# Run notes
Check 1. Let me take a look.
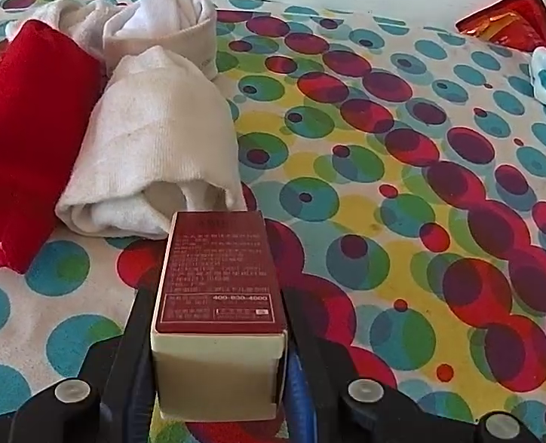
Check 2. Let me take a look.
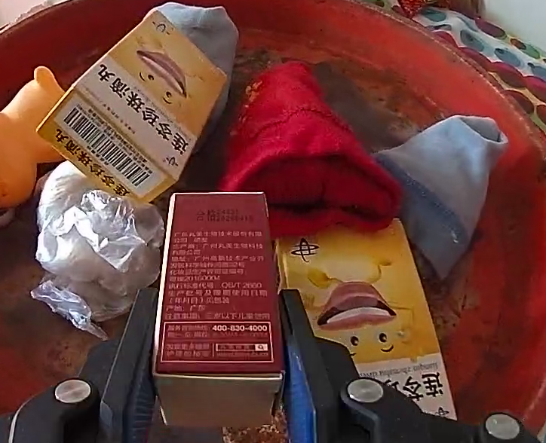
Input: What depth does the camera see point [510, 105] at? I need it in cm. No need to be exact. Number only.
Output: 23
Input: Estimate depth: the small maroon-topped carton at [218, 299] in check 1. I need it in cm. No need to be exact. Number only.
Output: 10
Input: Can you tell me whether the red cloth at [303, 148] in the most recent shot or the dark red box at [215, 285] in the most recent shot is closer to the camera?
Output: dark red box
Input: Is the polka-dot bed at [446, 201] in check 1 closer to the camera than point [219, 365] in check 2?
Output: No.
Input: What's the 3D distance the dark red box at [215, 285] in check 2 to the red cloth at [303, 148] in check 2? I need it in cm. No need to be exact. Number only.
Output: 6
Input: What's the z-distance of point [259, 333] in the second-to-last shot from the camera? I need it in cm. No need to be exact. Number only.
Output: 10
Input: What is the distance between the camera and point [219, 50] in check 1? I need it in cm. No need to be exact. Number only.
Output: 26
